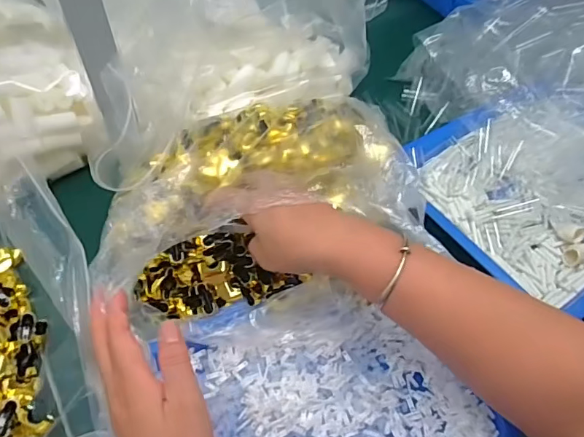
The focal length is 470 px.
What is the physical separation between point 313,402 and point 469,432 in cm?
13.0

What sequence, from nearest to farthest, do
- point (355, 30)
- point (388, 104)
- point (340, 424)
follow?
point (340, 424)
point (355, 30)
point (388, 104)

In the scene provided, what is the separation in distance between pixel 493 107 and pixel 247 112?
303mm

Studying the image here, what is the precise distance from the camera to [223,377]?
41.0 centimetres

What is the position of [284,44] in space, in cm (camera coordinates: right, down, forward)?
(-1.0, -22.9, 62.2)

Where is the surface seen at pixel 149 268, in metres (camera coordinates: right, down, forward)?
(-0.134, 0.047, 0.439)

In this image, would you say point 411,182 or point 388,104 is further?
point 388,104

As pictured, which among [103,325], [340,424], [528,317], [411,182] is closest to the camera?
[528,317]

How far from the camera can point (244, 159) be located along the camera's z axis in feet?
1.588

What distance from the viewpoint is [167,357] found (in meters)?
0.320

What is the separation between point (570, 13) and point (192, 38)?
0.518 m

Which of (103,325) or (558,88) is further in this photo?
(558,88)

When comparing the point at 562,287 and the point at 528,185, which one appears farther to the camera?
the point at 528,185

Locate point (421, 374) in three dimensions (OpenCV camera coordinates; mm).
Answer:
(117, 141, 418)

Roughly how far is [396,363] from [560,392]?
15.3cm

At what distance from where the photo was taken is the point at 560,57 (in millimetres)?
569

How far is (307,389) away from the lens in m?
0.401

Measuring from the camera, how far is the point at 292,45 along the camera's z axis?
0.624 metres

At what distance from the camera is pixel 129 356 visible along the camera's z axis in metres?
0.327

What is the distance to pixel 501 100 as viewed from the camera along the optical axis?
0.577 m

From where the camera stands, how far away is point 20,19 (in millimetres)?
559

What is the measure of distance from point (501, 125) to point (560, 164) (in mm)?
91

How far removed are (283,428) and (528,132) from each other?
467 mm
